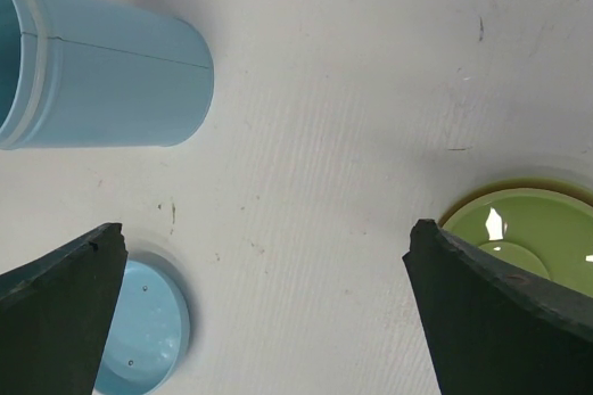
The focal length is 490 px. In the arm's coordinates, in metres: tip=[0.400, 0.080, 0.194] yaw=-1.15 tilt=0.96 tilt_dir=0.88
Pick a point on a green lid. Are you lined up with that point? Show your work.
Green lid: at (538, 222)
Where the gripper would land if lowered vertically: (422, 193)
Offset right in the picture ≈ 0.064 m
Offset up in the picture ≈ -0.011 m
Picture right, in the arm's axes = (cos(yaw), sin(yaw)) = (cos(-1.15), sin(-1.15)) = (0.408, -0.913)
Picture up, in the arm's axes = (-sin(yaw), cos(yaw)) = (0.913, 0.408)
Move = offset right × picture right + offset up × picture up = 0.064 × (0.408, -0.913) + (-0.011) × (0.913, 0.408) = (0.016, -0.063) m
Goal = tip + move = (0.400, 0.080) + (0.016, -0.063) = (0.416, 0.017) m
Distance to move = √(0.016² + (-0.063)²) = 0.065 m
Lined up (within 0.02 m)? 0.065 ≥ 0.02, so no
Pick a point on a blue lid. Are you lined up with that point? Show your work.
Blue lid: at (146, 345)
Where the gripper would land if lowered vertically: (422, 193)
Offset right in the picture ≈ -0.228 m
Offset up in the picture ≈ -0.139 m
Picture right, in the arm's axes = (cos(yaw), sin(yaw)) = (cos(-1.15), sin(-1.15)) = (0.408, -0.913)
Picture up, in the arm's axes = (-sin(yaw), cos(yaw)) = (0.913, 0.408)
Move = offset right × picture right + offset up × picture up = -0.228 × (0.408, -0.913) + (-0.139) × (0.913, 0.408) = (-0.220, 0.151) m
Goal = tip + move = (0.400, 0.080) + (-0.220, 0.151) = (0.180, 0.231) m
Distance to move = √((-0.220)² + 0.151²) = 0.267 m
Lined up (within 0.02 m)? 0.267 ≥ 0.02, so no
